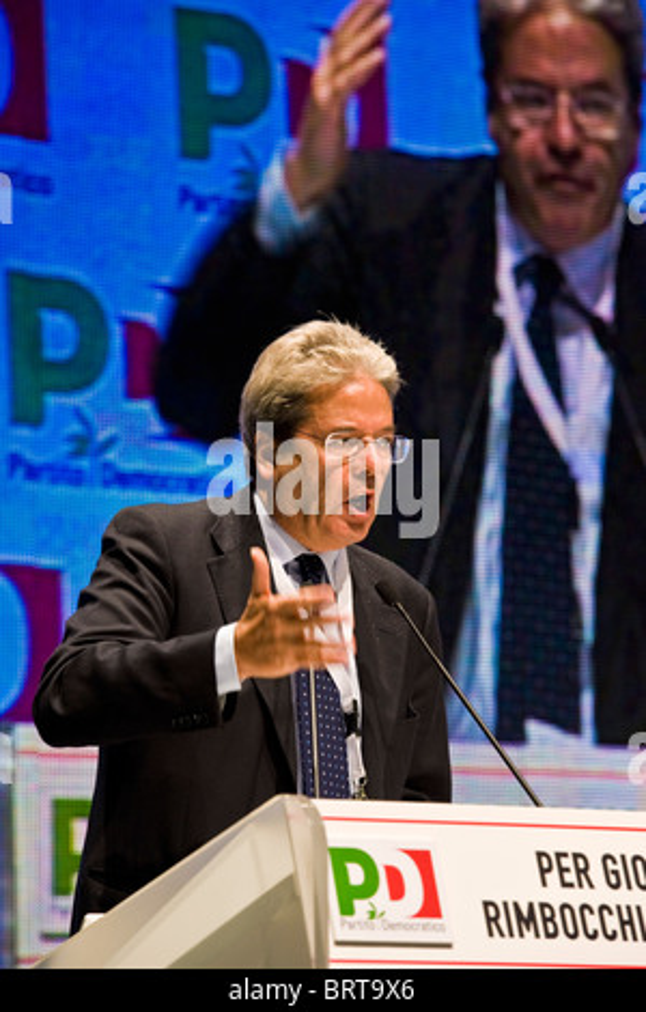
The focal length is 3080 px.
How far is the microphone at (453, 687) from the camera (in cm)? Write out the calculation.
Opposite edges: (386, 594), (540, 808)
Real size across the line of sight ≈ 39.5 cm
Size in the image = sqrt((540 - 386)^2 + (808 - 594)^2) = 264 px
Distance = focal length * real size / size in the image = 3080 * 39.5 / 264 = 460.8 cm
